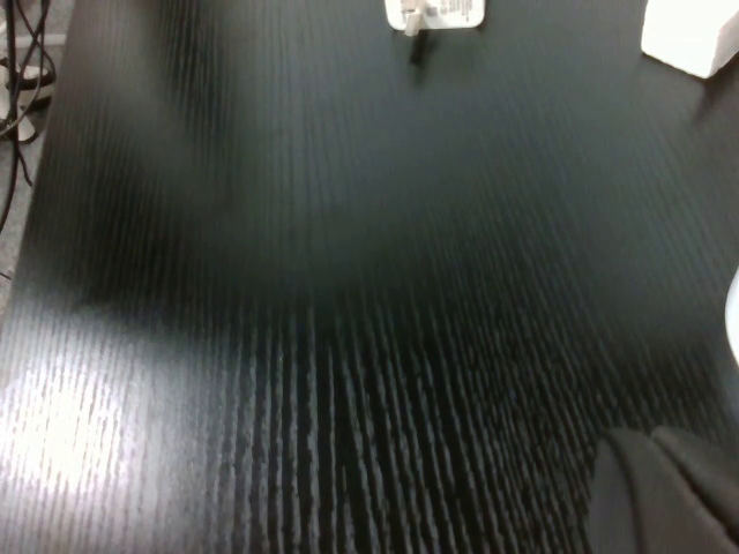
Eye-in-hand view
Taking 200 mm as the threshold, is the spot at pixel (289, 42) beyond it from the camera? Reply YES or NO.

YES

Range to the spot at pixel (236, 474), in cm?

~22.9 cm

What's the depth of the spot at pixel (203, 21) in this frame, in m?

~0.368 m

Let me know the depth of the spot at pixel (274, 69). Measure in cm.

~34.0 cm

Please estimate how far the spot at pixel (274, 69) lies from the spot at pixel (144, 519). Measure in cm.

~21.5 cm

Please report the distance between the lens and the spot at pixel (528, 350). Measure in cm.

~24.1 cm

